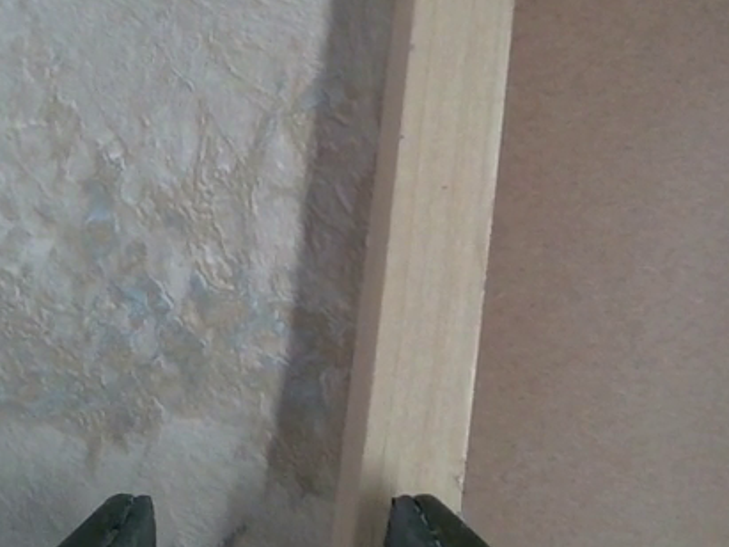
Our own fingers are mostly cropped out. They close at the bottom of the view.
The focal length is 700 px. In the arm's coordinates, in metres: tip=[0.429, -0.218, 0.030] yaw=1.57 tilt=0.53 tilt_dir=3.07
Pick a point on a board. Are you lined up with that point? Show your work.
Board: at (671, 309)
Where the gripper would land: (270, 513)
Offset right in the image: about 0.063 m
Offset up in the image: about 0.031 m
Image right, in the arm's axes = (cos(yaw), sin(yaw)) = (cos(1.57), sin(1.57)) = (0.001, 1.000)
Image up, in the arm's axes = (-sin(yaw), cos(yaw)) = (-1.000, 0.001)
Move = offset right * image right + offset up * image up = 0.063 * (0.001, 1.000) + 0.031 * (-1.000, 0.001) = (-0.031, 0.063) m
Goal = tip + move = (0.429, -0.218) + (-0.031, 0.063) = (0.398, -0.155) m
Distance to move = sqrt((-0.031)^2 + 0.063^2) = 0.070 m
Lined up (within 0.02 m)? 0.070 >= 0.02, so no
